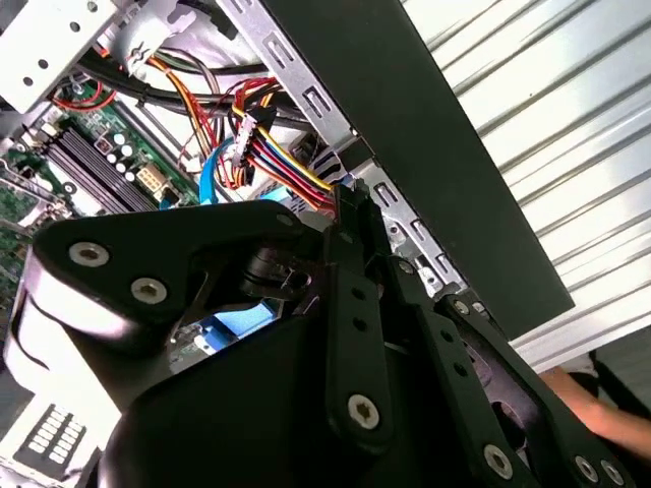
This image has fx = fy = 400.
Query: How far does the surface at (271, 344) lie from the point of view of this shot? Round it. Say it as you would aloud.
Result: Three inches.
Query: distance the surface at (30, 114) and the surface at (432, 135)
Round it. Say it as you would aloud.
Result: Twelve inches.
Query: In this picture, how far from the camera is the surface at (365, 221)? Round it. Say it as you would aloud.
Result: Six inches.
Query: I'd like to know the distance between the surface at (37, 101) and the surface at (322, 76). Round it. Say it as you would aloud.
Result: Four inches.
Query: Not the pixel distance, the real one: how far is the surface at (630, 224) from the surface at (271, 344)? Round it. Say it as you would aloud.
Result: Sixteen inches.
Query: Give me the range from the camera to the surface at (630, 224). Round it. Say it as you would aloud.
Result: Fifteen inches.
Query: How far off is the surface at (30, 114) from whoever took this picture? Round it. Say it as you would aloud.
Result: Twelve inches.
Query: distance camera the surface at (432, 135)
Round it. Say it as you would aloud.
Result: Six inches.
